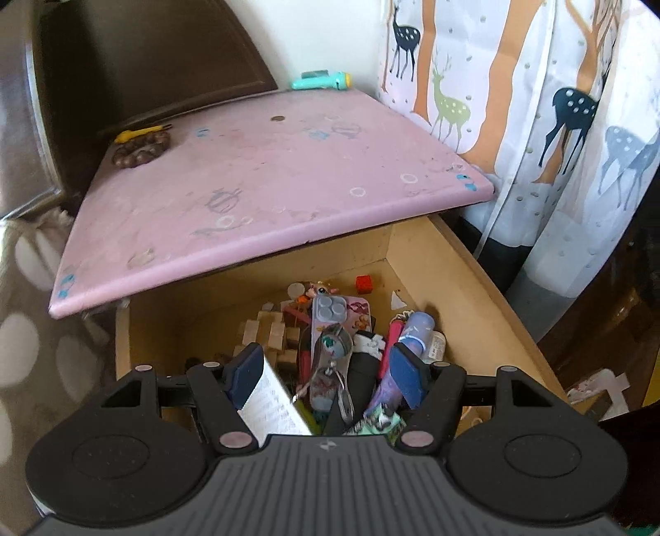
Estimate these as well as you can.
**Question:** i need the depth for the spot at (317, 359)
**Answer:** 0.330 m.

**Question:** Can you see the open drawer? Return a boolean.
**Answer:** true

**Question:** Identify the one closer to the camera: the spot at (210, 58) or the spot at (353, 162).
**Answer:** I'd say the spot at (353, 162).

